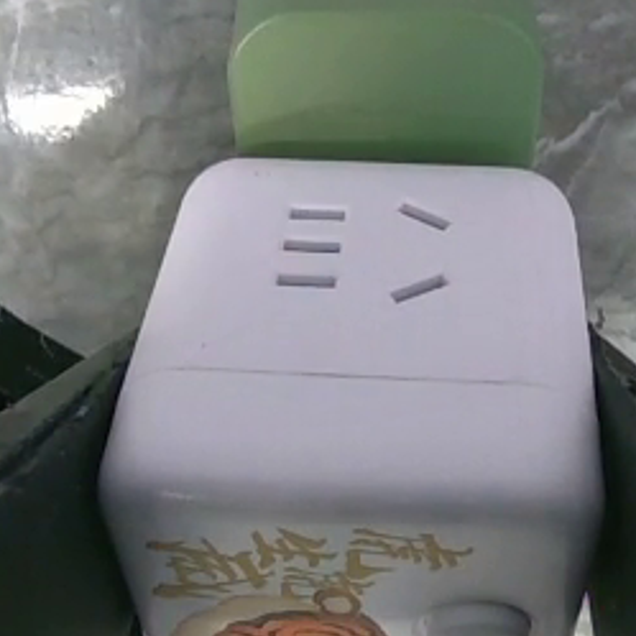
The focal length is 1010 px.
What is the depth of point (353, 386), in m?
0.12
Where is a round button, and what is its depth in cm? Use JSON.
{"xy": [468, 634], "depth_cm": 11.9}
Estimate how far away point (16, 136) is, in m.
0.26
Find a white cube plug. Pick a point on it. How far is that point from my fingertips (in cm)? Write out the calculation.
Where the fingertips would meet: at (363, 357), depth ≈ 14.9 cm
White cube plug: at (356, 468), depth ≈ 11.0 cm
Ahead = object depth - fingertip depth = 11.0 - 14.9 = -3.9 cm
Right of the fingertips ≈ 0.1 cm
Down from the fingertips ≈ 0.7 cm
Total distance = √(ahead² + right² + down²) = √((-3.9)² + 0.1² + 0.7²) = 4.0 cm
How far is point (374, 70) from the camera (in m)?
0.15
